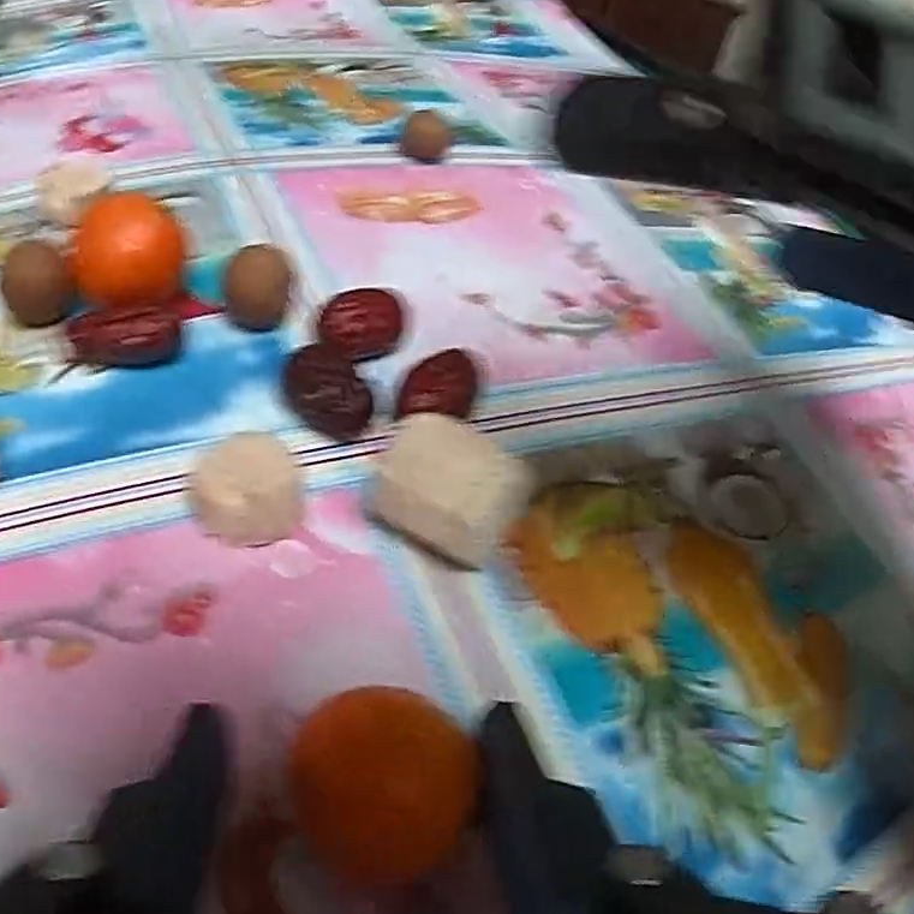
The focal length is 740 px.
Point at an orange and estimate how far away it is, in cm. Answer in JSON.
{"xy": [378, 765], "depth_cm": 10.5}
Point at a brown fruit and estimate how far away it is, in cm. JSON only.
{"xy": [258, 282], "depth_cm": 18.3}
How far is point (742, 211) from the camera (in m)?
0.31
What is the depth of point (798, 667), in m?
0.15
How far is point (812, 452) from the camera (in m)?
0.20
